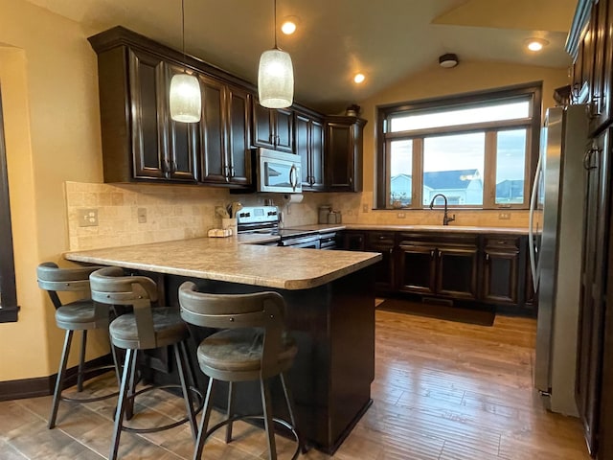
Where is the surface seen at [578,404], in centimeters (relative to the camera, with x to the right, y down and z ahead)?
(146, 94, 191)

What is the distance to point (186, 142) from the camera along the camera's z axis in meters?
2.80

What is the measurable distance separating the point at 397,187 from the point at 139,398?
13.0 feet

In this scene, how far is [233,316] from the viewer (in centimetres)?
126

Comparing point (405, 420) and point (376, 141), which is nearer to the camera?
point (405, 420)

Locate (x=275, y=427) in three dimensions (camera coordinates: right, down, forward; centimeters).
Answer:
(-17, 105, 190)

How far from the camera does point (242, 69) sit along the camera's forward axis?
354 cm

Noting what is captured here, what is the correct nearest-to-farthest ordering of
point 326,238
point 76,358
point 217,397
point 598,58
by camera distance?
point 598,58
point 217,397
point 76,358
point 326,238

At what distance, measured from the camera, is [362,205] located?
5.12 metres

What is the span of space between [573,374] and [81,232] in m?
3.19

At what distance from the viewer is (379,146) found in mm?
5023

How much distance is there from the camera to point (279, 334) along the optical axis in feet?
4.46

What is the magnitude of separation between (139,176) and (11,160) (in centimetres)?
72

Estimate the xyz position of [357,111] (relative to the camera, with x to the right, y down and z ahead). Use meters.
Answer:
(0.70, -1.62, 4.90)

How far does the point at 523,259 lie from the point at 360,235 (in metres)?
1.77

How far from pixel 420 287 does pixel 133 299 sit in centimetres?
334

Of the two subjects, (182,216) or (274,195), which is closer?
(182,216)

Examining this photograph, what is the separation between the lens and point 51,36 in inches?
89.4

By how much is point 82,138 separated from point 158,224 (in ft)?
2.80

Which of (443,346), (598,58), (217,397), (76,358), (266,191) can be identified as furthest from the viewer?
(266,191)

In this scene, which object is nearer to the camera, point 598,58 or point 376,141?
point 598,58

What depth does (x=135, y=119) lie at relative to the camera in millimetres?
2447

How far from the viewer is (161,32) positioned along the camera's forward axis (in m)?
2.69
